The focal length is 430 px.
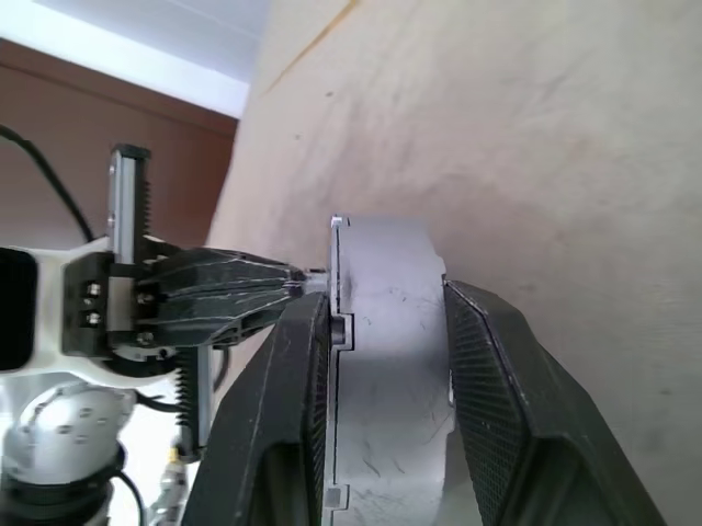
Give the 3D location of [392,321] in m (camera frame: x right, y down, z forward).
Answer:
(0.010, 0.013, 0.091)

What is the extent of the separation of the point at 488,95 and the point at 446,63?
35 mm

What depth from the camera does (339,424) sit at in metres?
0.089

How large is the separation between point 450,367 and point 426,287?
0.018 meters

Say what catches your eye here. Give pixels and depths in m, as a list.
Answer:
- lid (389,363): 0.089 m

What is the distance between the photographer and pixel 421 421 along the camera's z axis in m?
0.090

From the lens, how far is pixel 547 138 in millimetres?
113

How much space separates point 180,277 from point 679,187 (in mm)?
136

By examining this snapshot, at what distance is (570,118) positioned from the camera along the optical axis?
0.108m

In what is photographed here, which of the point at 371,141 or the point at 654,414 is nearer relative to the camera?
the point at 654,414

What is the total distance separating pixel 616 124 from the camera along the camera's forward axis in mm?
97

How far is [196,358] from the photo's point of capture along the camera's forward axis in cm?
15.3

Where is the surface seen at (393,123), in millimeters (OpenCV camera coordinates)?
(21, -62, 192)

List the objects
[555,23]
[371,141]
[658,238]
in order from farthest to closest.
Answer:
[371,141] > [555,23] > [658,238]

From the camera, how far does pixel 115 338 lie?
0.476 ft

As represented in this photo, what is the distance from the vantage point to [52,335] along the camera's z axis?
149mm

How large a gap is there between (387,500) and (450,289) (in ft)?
0.154

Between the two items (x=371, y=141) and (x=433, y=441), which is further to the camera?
(x=371, y=141)
